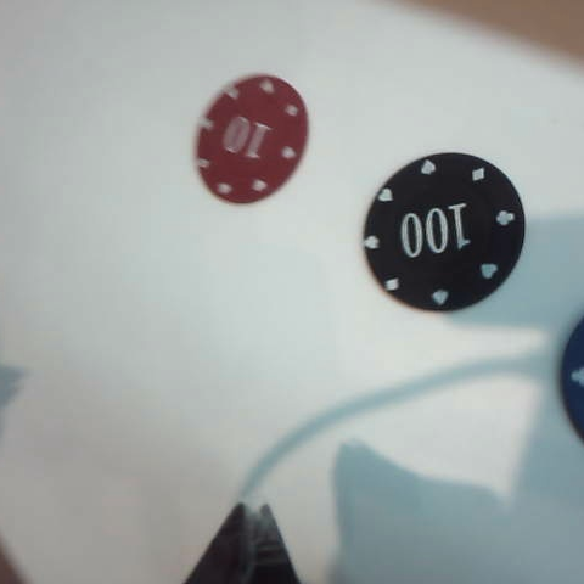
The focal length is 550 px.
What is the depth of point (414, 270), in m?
0.135
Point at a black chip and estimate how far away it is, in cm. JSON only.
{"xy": [443, 232], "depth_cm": 13.3}
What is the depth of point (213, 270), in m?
0.164
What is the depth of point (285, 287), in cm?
15.2
